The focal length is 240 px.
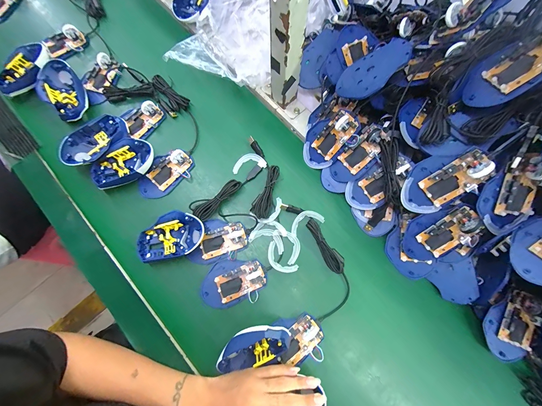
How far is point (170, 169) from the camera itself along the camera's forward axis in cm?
44.5

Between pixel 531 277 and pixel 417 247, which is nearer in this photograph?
pixel 531 277

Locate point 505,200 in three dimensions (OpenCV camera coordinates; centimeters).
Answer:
(30.0, -0.3, 30.3)

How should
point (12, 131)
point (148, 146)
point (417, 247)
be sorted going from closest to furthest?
point (417, 247) < point (148, 146) < point (12, 131)

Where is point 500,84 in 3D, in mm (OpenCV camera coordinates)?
(272, -140, 280)

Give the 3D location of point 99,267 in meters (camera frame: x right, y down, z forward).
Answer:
(-0.294, 0.111, 0.408)

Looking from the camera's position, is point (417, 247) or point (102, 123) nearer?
point (417, 247)

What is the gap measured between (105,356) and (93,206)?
25.9 cm

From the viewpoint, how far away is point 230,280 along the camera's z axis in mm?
399

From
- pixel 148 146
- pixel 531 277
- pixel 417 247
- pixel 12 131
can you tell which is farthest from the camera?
pixel 12 131

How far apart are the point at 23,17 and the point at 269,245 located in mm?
767

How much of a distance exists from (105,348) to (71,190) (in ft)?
0.947

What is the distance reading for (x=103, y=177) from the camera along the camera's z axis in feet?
1.422

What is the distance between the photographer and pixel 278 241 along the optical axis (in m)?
0.422

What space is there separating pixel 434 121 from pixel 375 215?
164 mm

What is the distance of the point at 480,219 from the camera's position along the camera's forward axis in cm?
32.1

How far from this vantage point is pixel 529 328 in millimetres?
354

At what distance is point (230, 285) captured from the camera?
395 millimetres

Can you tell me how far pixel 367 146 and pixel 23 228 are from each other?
862 mm

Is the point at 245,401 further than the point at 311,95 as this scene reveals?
No

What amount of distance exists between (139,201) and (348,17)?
528 millimetres

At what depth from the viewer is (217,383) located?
0.344 meters

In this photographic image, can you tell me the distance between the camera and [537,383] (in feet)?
1.145
